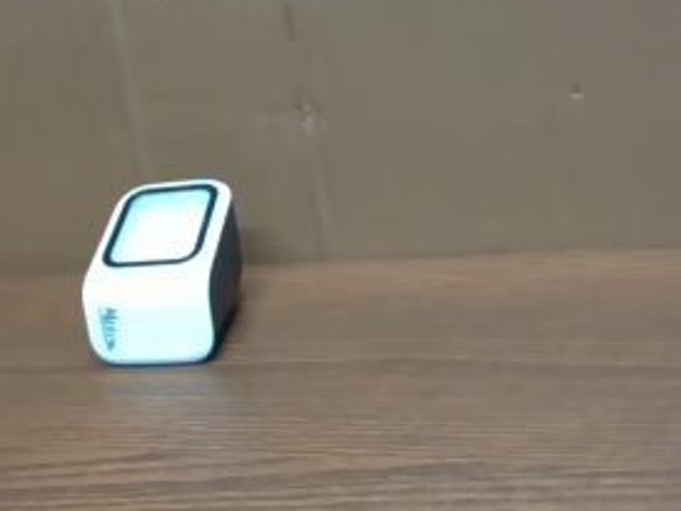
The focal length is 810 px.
farthest of point (512, 422) and point (340, 292) ... Point (340, 292).
true distance point (340, 292) to point (512, 422) ... 20.8cm.
point-to-point distance point (475, 275)–point (542, 240) ... 6.4cm.
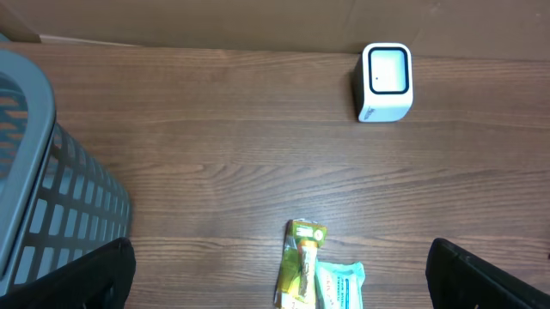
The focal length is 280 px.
farthest of point (125, 154) and point (292, 258) ... Point (125, 154).
true distance point (330, 129) to point (150, 269) ... 38.4cm.
point-to-point distance point (223, 106)–point (292, 258) ... 30.1cm.
